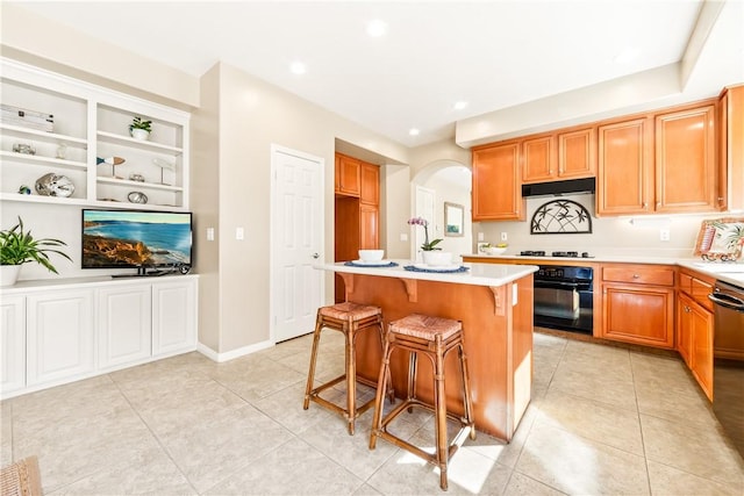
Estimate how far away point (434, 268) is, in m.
1.796
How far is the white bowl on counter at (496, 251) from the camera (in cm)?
411.3
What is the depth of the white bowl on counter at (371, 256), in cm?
217.0
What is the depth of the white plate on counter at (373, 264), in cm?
214.5
